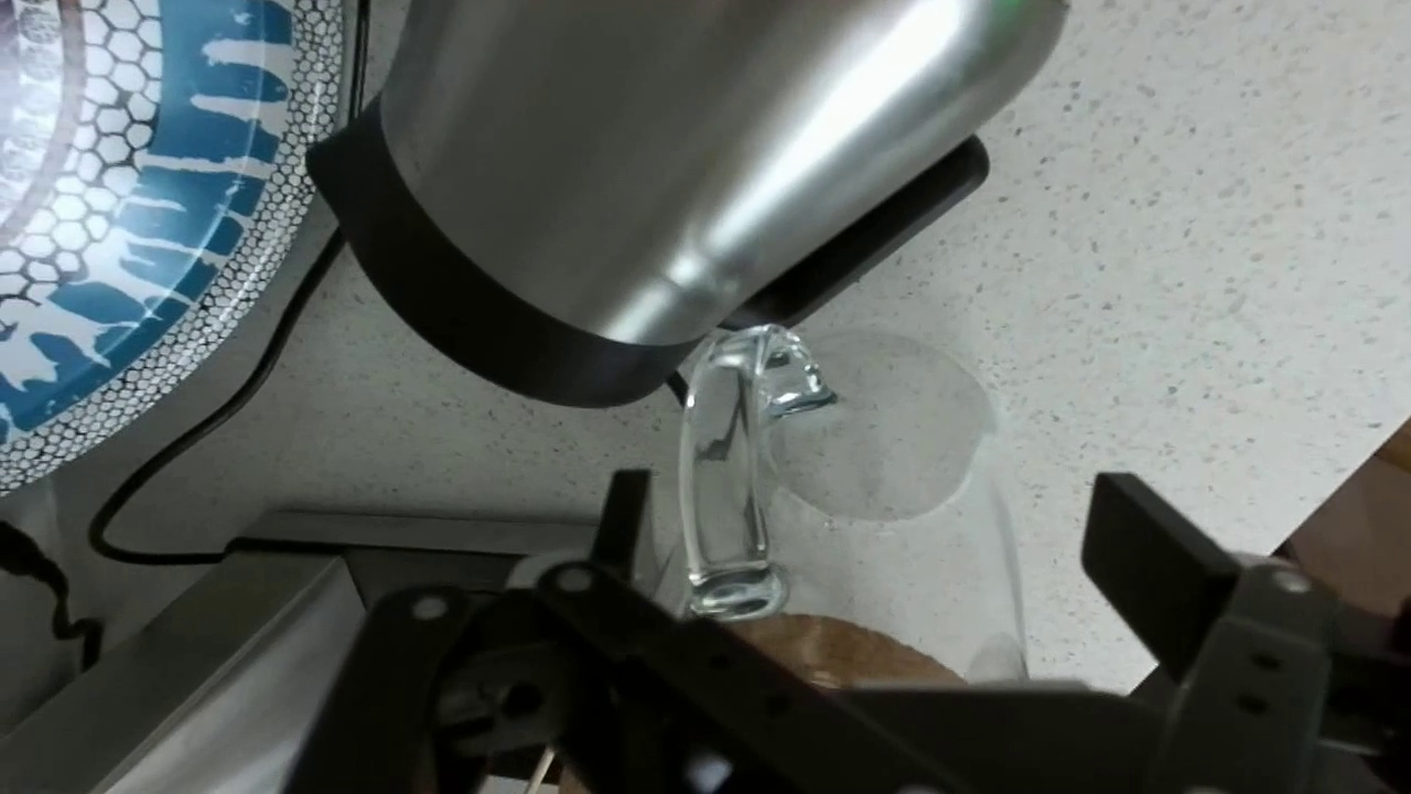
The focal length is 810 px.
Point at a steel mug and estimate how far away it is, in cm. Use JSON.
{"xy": [663, 165], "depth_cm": 19.9}
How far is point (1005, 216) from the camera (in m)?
0.305
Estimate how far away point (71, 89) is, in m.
0.297
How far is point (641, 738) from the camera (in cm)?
9.7
